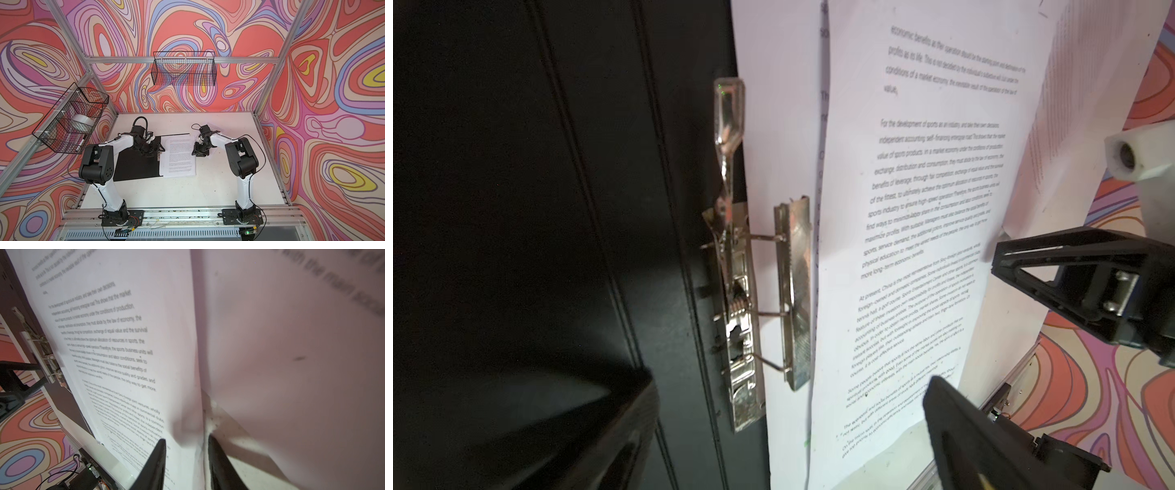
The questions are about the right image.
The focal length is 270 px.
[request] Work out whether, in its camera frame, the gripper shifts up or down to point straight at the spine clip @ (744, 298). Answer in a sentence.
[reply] The gripper, to aim squarely at the spine clip @ (744, 298), must move in the image up.
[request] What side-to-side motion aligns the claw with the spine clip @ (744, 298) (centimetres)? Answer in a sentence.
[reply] The lateral move that lines the hand up with the spine clip @ (744, 298) is 1.4cm left.
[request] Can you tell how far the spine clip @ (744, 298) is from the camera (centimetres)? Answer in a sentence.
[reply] The camera's distance to the spine clip @ (744, 298) comes out to 10.0cm.
